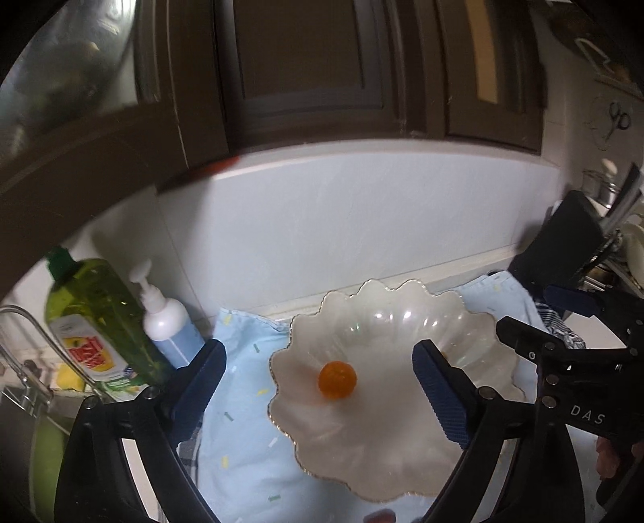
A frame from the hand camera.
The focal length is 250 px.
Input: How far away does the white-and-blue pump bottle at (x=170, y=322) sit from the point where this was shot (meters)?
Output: 0.24 meters
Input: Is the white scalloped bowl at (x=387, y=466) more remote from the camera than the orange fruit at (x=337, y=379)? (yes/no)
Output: no
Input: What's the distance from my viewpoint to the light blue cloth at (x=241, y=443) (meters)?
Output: 0.23 meters
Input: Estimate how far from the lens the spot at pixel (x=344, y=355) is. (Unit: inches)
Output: 12 inches
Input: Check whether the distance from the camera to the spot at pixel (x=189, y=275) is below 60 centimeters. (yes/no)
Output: yes
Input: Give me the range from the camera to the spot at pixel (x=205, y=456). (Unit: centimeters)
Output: 21 centimeters
